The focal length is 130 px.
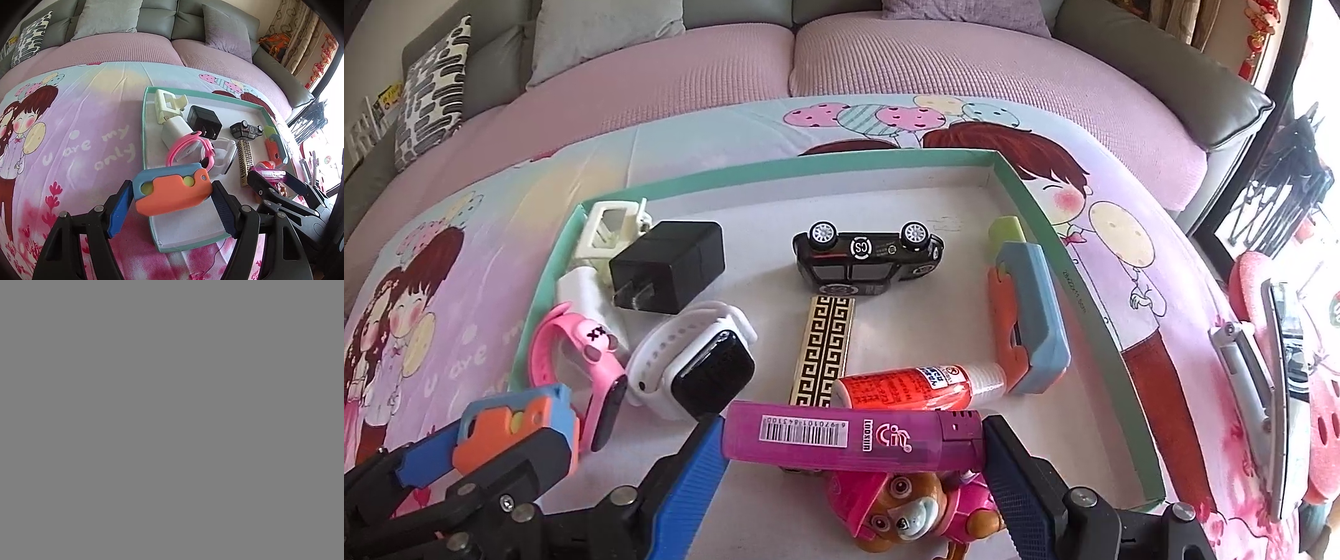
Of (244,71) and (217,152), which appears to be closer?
(217,152)

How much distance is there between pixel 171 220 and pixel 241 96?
1.146ft

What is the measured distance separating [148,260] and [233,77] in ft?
1.919

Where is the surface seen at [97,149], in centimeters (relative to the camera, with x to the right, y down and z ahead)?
(-10.2, 0.2, 16.3)

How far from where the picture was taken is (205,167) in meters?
0.143

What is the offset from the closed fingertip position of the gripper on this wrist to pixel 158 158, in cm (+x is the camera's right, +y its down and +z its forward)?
(-1.7, -2.1, 4.3)

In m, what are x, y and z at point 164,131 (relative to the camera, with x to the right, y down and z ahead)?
(-0.009, -0.021, 0.166)

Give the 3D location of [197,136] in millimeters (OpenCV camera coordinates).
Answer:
(27, -12, 133)

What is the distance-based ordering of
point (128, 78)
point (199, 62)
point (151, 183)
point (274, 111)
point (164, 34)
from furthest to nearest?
point (164, 34) → point (199, 62) → point (274, 111) → point (128, 78) → point (151, 183)

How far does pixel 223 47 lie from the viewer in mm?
603

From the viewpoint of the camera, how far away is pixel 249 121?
26.3cm

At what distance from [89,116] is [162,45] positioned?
1.623 ft

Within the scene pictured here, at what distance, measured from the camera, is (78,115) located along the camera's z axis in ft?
0.590

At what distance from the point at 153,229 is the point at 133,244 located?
0.038m

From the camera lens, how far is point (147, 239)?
0.121 meters

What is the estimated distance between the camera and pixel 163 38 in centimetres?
59.1

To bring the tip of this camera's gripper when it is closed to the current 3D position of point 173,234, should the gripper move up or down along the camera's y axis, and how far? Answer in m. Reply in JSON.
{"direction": "down", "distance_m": 0.065}

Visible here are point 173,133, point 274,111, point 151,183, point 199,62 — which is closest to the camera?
point 151,183

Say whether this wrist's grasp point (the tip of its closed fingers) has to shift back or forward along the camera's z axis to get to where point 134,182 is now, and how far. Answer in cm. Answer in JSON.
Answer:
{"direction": "back", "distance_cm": 2.7}

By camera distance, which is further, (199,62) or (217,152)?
(199,62)

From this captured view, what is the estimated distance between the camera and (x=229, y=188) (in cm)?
17.2

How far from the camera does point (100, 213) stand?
6.7cm

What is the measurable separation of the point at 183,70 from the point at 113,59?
229mm

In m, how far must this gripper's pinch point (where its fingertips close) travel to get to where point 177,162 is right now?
0.047

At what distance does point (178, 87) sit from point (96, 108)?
0.561 ft

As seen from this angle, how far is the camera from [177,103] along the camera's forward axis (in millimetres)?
202

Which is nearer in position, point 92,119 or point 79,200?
point 79,200
